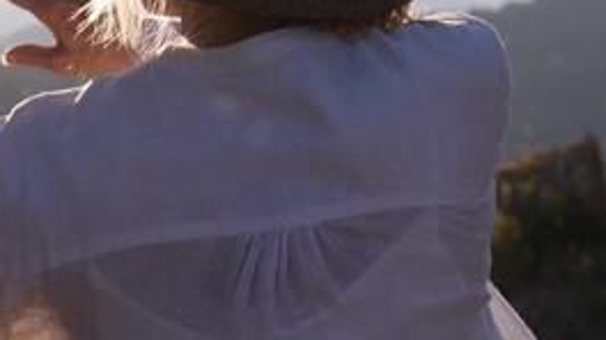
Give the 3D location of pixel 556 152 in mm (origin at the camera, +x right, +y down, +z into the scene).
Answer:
(2586, -181, 17687)

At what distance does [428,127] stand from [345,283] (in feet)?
0.90

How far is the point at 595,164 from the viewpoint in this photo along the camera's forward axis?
694 inches

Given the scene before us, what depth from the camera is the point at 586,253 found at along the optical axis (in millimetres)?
16848

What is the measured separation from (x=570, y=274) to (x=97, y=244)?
14.5m

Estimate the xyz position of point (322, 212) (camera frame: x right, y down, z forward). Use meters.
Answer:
(0.03, 0.06, 2.51)

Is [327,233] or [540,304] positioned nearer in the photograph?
[327,233]

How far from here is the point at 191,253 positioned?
8.04 ft

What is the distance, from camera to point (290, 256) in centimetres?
249

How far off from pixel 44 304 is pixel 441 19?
0.83 m

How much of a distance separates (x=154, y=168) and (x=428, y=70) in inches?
19.0

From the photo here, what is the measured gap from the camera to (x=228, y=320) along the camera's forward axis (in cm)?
248

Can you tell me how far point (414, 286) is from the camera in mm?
2621

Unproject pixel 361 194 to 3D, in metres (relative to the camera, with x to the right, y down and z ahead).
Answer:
(0.09, 0.04, 2.54)

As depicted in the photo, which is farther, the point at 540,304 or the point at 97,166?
the point at 540,304

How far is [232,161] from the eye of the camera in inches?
96.8

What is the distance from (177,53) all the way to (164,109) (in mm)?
108

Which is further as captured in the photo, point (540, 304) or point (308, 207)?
point (540, 304)

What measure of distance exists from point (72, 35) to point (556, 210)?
14.2 metres

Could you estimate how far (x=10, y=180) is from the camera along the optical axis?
2395 mm

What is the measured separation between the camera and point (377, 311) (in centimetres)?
258
